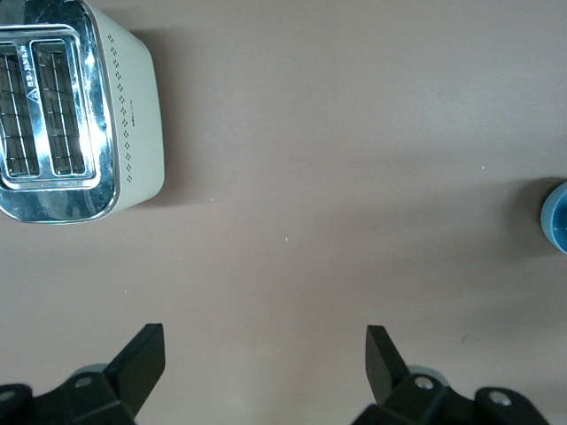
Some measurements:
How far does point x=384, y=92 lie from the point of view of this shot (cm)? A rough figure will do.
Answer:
Around 53 centimetres.
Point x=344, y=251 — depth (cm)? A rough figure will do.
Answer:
Around 58 centimetres.
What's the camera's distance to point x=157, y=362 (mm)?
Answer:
Around 146 millimetres.
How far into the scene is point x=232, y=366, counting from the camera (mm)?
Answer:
Around 621 millimetres.
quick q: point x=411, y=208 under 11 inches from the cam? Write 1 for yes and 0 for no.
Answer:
0
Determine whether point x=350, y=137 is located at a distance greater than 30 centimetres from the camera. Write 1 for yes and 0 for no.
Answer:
1
